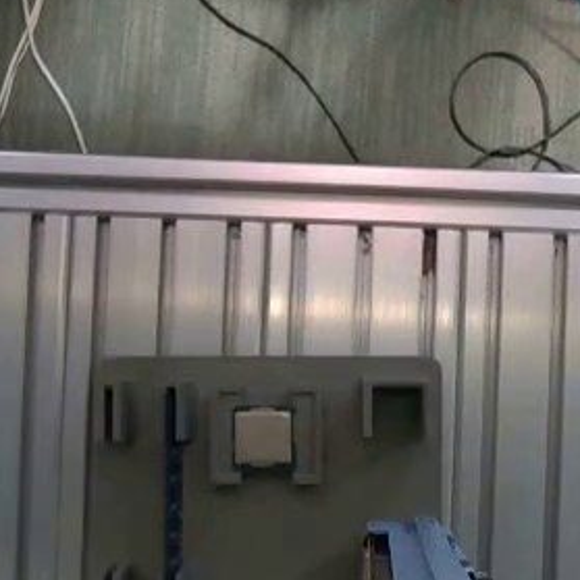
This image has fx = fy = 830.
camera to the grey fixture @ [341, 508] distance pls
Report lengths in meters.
0.489
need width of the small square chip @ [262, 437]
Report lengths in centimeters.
3.4
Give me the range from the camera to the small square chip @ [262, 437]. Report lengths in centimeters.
48.0
